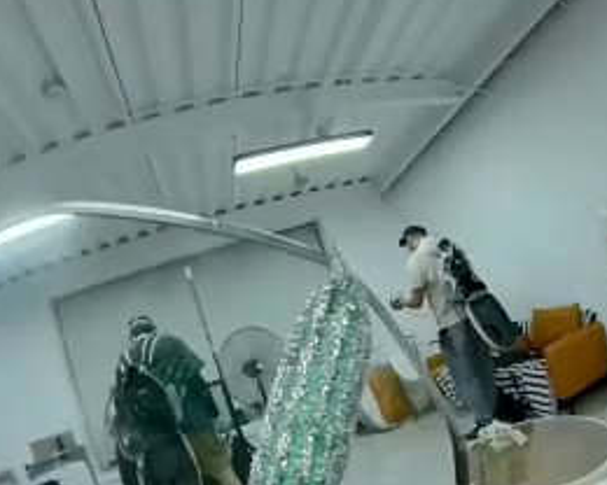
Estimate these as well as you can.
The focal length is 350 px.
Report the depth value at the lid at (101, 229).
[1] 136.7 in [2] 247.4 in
1
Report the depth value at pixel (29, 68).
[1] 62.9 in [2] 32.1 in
1
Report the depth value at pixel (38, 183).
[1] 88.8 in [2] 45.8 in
1
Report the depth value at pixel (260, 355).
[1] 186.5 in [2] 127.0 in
2
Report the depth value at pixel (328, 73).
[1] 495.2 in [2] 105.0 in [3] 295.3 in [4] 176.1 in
2
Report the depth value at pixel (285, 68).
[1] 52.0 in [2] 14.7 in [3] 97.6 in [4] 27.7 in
3
